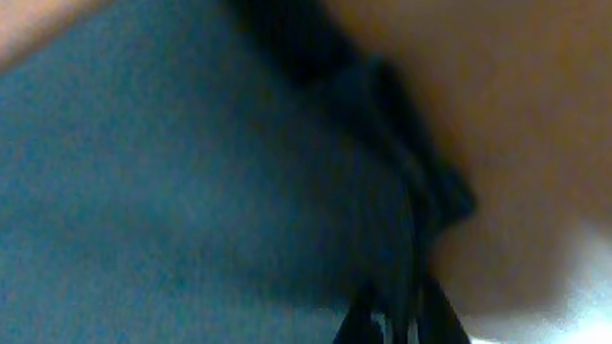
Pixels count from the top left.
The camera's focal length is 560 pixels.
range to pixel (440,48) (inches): 3.2
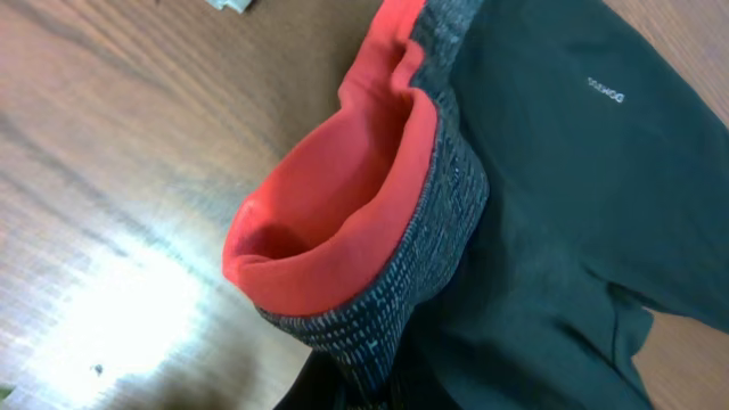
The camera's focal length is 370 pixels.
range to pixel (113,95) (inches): 7.8
